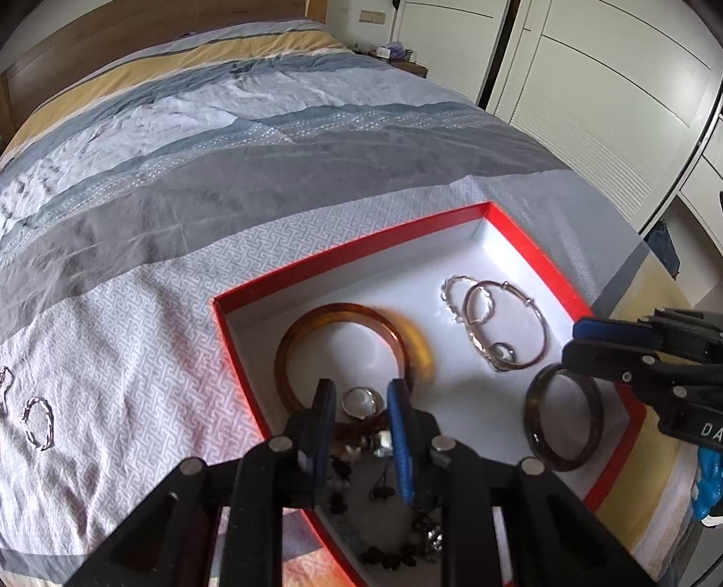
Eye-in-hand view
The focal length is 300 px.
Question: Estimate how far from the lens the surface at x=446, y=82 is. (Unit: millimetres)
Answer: It's roughly 1247 millimeters from the lens.

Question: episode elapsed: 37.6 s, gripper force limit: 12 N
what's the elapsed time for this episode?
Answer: 37.6 s

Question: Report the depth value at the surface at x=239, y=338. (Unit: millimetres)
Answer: It's 154 millimeters away.

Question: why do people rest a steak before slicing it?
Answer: Resting lets the juices settle so less runs out when you cut it.

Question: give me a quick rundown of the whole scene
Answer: An open box with white insides holds bangles, rings and some dark beaded or charm-like pieces, and it sits on a bed with a striped cover. Black gripper jaws reach in from the bottom, and another black gripper shows at the right edge. There's a wooden headboard at the back and white cabinet doors on the right.

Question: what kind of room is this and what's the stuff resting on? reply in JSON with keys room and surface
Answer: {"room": "bedroom", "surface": "bed with a patterned cover"}

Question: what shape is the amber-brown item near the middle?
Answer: It's a round ring, like a bangle.

